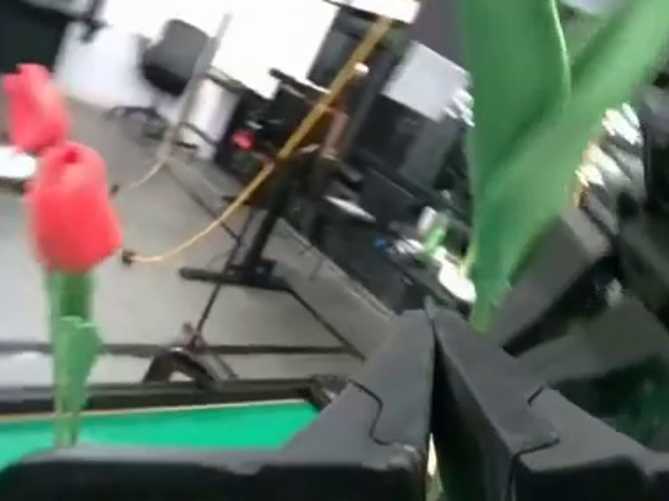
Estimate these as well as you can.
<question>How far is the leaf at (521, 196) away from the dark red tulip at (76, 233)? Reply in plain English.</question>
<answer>The actual distance between the leaf at (521, 196) and the dark red tulip at (76, 233) is close to 157mm.</answer>
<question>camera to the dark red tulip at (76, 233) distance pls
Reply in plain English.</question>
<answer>The depth of the dark red tulip at (76, 233) is 201mm.</answer>
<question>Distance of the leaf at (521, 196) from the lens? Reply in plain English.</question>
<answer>The camera depth at the leaf at (521, 196) is 121mm.</answer>
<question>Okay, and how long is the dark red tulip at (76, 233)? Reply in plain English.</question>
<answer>Measured along its longest side, the dark red tulip at (76, 233) is about 46mm.</answer>
